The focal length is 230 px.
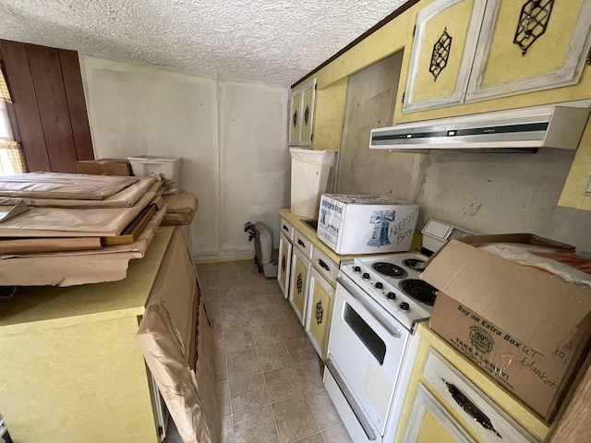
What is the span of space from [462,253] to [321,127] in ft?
6.51

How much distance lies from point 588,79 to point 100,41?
3002 millimetres

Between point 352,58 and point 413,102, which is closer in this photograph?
point 413,102

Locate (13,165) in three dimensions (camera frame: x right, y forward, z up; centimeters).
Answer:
(-283, 235, 56)

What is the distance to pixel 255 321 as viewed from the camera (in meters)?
2.10

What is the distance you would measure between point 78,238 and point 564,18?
1632 mm

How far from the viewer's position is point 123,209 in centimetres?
99

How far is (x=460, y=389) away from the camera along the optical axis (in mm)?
722

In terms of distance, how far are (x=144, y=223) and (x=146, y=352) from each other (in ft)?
1.68

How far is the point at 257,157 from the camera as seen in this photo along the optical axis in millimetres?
3018

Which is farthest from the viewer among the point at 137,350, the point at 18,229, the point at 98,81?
the point at 98,81

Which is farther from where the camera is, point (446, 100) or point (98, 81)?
point (98, 81)

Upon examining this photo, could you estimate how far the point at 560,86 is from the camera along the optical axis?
2.24 ft

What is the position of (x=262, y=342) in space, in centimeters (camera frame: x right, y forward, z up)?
(-26, 187, -97)

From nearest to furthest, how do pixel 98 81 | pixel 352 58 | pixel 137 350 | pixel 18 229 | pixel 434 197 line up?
pixel 18 229, pixel 137 350, pixel 434 197, pixel 352 58, pixel 98 81

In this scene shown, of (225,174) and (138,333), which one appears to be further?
(225,174)

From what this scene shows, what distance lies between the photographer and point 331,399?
4.73 ft

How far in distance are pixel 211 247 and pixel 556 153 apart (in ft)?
10.3

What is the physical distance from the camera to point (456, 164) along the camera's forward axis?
133cm

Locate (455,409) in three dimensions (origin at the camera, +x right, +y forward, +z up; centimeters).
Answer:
(51, 74, -60)

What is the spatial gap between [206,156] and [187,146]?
0.22 meters

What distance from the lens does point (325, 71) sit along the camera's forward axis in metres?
2.10

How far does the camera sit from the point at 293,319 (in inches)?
85.0
